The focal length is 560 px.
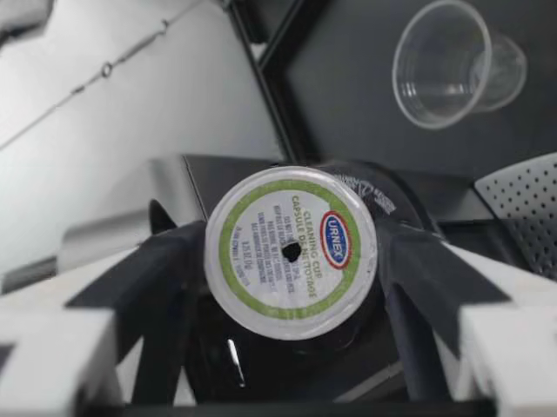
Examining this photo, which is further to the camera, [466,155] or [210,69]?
[210,69]

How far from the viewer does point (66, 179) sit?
0.668 m

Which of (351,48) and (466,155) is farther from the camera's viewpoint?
(351,48)

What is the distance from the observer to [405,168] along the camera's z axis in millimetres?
535

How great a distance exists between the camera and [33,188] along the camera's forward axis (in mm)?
653

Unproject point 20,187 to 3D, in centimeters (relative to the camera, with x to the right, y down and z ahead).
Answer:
(-32.3, -2.1, 65.0)

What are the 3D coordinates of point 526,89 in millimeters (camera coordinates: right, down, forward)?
(177, -89, 427)

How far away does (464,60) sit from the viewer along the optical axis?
471mm

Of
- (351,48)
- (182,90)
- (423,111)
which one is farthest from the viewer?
(182,90)

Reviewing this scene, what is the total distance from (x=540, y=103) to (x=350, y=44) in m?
0.234

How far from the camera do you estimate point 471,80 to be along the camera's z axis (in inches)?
18.46

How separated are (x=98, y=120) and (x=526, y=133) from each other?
50.4 centimetres

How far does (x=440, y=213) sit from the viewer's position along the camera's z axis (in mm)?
393

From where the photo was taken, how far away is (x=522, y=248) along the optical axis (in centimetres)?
41.9

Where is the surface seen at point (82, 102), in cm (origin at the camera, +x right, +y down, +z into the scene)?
(-26.7, -12.8, 69.3)

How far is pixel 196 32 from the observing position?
2.466ft

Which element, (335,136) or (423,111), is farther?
(335,136)

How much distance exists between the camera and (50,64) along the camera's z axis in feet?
2.287

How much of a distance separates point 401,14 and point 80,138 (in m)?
0.410

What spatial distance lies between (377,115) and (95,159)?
0.351 meters

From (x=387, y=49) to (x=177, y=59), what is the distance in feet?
1.046

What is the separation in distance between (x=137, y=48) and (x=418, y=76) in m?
0.434

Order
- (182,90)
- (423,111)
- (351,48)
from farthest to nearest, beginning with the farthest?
(182,90)
(351,48)
(423,111)
